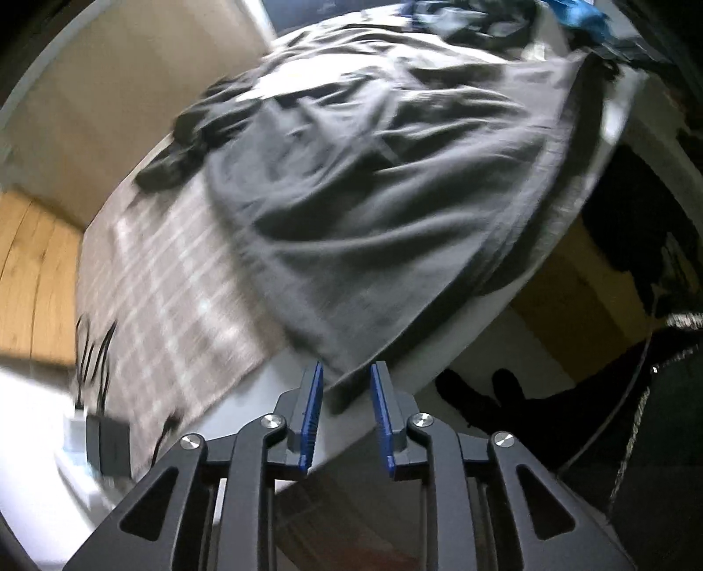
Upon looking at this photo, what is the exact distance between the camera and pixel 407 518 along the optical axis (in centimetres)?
61.4

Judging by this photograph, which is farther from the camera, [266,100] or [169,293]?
[266,100]

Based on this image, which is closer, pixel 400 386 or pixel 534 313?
pixel 400 386

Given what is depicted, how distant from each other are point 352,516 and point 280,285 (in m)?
0.839

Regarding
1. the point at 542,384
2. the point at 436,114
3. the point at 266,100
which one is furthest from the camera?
the point at 542,384

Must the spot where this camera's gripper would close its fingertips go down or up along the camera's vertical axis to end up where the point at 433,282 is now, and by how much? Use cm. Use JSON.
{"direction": "up", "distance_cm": 4.5}

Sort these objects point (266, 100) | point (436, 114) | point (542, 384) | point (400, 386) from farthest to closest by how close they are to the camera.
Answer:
point (542, 384) → point (266, 100) → point (436, 114) → point (400, 386)

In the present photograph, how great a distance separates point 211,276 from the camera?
21.1 centimetres

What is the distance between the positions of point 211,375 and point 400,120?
28.0 centimetres

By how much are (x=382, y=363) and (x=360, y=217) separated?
12.0 centimetres

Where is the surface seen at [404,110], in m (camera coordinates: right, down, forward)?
(0.057, -0.188, 0.219)

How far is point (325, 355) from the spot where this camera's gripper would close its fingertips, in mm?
37

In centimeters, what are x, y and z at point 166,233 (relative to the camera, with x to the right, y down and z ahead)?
(-20.5, -7.4, 25.1)

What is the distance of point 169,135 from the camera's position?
0.398 meters

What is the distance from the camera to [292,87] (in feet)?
1.009

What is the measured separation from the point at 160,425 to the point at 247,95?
466mm

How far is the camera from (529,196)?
0.169 metres

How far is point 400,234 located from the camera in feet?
0.591

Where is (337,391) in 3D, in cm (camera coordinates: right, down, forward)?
(-0.6, 5.5, 15.5)

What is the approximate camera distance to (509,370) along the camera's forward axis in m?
0.791

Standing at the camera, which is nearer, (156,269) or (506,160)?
(506,160)

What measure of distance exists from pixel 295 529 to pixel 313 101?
43.89 inches

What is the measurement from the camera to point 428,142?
0.206m

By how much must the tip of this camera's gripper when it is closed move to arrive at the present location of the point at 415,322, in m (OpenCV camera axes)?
(0.041, -0.020, 0.028)

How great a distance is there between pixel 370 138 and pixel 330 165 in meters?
0.045

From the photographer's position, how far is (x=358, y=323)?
17.1 centimetres

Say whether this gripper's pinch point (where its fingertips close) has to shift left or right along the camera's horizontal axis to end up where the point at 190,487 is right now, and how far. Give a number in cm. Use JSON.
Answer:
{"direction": "left", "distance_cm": 4.1}
